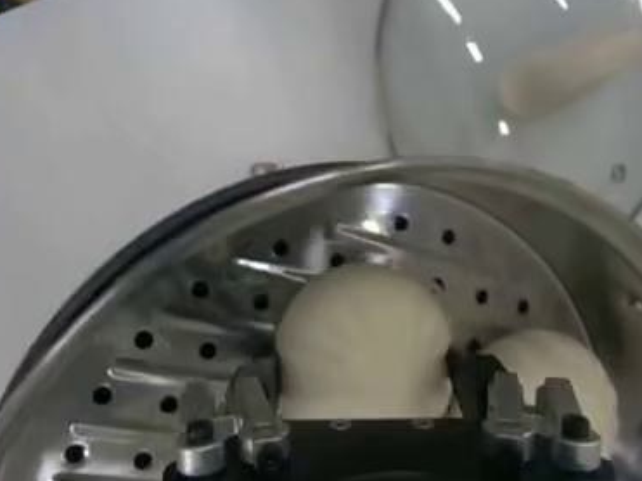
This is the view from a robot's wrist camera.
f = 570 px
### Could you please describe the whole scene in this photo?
A round metal steamer with a perforated tray sits on a white surface, and two pale, rounded buns are inside it. A clear lid with a light-coloured handle lies beside it at the upper right. Parts of a robot gripper are visible along the bottom edge.

### Looking at this photo, what's the depth of the baozi located at (364, 331) (centimetres)? No need to be exact. Say it as you would aloud.
Twenty-three centimetres.

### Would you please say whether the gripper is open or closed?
The gripper is at least partly open, with its two fingers spread apart.

### how far away is the point at (23, 436) from the point at (340, 440)
(Unit: centimetres) No need to be exact. Say it as you would aloud.
Twelve centimetres.

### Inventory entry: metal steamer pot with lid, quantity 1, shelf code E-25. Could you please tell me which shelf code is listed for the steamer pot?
The shelf code listed for the steamer pot is E-25.

### how far the perforated tray located at (130, 376) from the baozi located at (364, 331)
(Unit: centimetres) No need to be exact. Say it as you would aloud.
Nine centimetres.

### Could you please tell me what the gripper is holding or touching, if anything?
The gripper has a pale, rounded bun between its fingers and appears to be touching it.

### what's the real distance the point at (241, 357) to the point at (272, 246)
(Unit: centimetres) No need to be exact. Say it as you would aloud.
Five centimetres.

